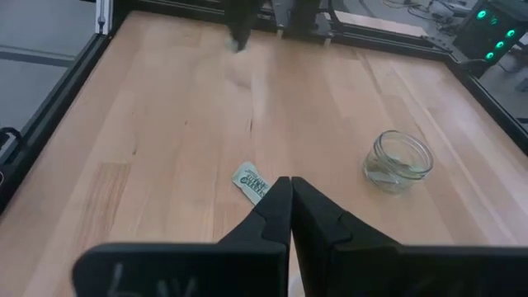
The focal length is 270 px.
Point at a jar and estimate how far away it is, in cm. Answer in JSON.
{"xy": [398, 161], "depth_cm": 31.8}
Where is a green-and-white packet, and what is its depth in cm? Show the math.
Pixel: (248, 181)
Endpoints: (242, 190), (258, 175)
Apparent span = √((258 − 242)² + (190 − 175)²) = 22 px
True span ≈ 2.6 cm
Depth = focal length × true span ÷ apparent span = 270 × 2.6 ÷ 22 = 31.9 cm
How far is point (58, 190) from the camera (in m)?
0.261
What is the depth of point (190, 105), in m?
0.376
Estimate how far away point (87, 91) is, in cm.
35.6
